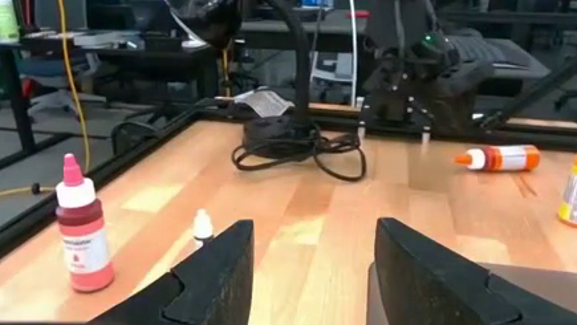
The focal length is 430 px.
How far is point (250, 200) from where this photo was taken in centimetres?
52.3

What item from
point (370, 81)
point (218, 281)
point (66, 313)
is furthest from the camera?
point (370, 81)

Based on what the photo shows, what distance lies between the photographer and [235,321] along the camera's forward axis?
80mm

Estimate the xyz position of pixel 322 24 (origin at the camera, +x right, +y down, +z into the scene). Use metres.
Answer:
(0.086, -0.350, 1.092)

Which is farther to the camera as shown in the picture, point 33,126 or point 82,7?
point 33,126

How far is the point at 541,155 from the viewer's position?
27.09 inches

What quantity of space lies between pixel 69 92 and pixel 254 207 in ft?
12.181

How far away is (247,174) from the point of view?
594 millimetres

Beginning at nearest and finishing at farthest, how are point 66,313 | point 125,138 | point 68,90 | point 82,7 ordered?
point 66,313 → point 125,138 → point 82,7 → point 68,90

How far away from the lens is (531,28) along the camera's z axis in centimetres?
352.0

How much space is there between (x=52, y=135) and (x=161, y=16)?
1.422 m

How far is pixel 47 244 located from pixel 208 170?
0.235 metres

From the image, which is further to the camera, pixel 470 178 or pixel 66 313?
pixel 470 178

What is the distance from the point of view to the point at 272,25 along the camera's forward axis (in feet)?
3.652

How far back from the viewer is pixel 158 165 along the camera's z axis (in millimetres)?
616

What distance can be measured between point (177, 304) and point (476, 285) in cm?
4.8

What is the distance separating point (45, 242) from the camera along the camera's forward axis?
42.9 centimetres

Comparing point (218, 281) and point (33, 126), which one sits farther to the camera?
point (33, 126)

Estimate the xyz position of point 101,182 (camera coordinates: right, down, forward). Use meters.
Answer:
(-0.241, 0.026, 0.545)

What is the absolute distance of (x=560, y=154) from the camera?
2.259ft

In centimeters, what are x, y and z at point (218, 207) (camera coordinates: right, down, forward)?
(-8.4, 5.3, 50.7)

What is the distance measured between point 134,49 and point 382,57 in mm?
1752

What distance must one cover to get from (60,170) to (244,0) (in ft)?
7.880
